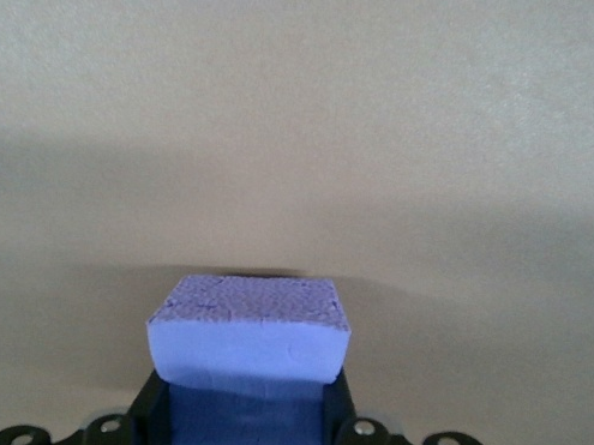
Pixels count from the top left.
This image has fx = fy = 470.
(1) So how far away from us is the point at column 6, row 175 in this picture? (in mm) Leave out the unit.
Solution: 201
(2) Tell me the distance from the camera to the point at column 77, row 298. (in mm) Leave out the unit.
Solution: 214
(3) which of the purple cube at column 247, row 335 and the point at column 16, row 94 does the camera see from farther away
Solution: point at column 16, row 94
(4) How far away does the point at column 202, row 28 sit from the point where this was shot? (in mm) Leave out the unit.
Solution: 193
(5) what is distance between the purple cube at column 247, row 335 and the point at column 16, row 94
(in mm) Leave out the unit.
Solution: 152
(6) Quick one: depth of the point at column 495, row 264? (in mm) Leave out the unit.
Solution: 219
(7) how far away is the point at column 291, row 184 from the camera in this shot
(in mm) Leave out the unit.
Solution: 207
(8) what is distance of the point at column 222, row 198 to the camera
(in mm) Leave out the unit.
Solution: 207
